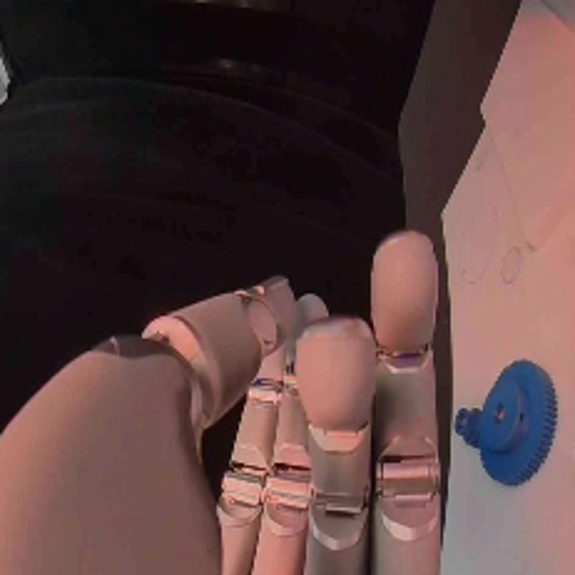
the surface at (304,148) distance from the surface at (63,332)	28.9 inches
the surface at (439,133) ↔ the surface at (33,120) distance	49.4 inches
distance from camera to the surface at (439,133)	17.8 inches
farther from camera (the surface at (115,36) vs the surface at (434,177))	the surface at (115,36)
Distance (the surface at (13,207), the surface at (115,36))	26.7 inches
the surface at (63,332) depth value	22.9 inches
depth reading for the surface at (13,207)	29.3 inches
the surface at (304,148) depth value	38.0 inches
